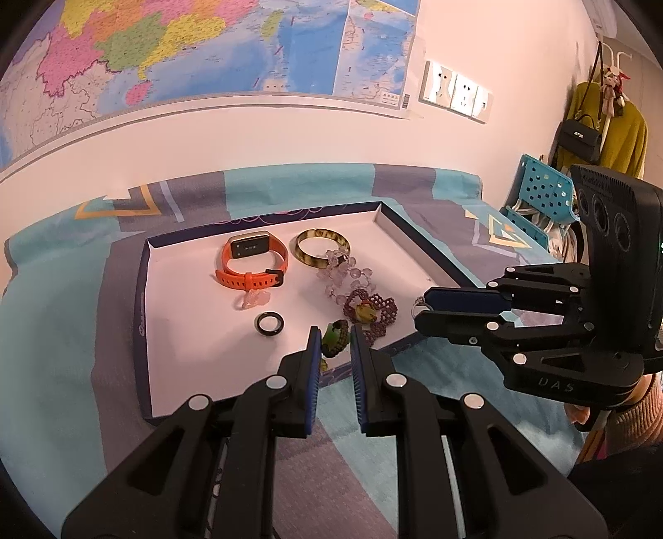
Which object has the greater depth, pixel (278, 64) or pixel (476, 140)?
Pixel (476, 140).
Has pixel (500, 164) got more than 60 inches of space between it and the camera? Write 1 for yes and 0 for no.
0
Need to know how much deeper pixel (504, 410) is than pixel (385, 375). No need to be exact. Say it as you would aloud.
Three inches.
Checking: how far is pixel (492, 191) from my camera right now? No need to be exact. Say it as you would aloud.
Twenty-seven inches.
If you measured straight from pixel (141, 283) to pixel (385, 375) with a ruler, what would you get? No need to be exact. Say it as you would aloud.
Eight inches.
For this image, determine the depth of pixel (141, 283). No need to be exact. Say it as you would aloud.
Seven inches.
